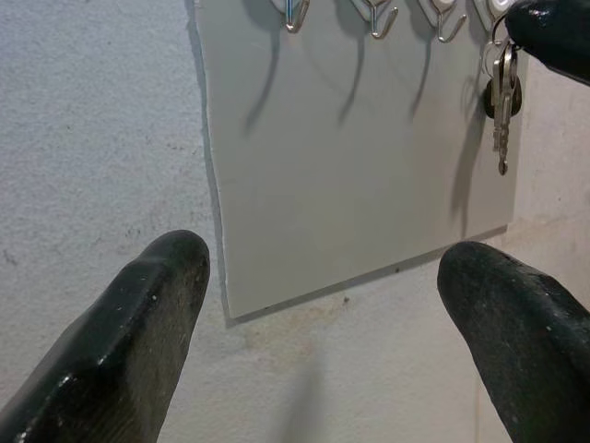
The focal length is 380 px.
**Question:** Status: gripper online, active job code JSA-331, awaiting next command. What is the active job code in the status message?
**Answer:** The active job code is JSA-331.

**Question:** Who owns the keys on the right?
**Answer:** The photo doesn't show who owns the keys.

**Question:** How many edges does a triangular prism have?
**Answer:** Nine edges

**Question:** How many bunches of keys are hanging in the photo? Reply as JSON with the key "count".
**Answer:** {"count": 1}

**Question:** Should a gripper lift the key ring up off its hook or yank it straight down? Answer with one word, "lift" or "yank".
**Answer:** Lift

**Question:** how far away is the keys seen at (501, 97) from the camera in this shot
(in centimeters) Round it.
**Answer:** From the look of it, the keys seen at (501, 97) are 21 cm from the camera.

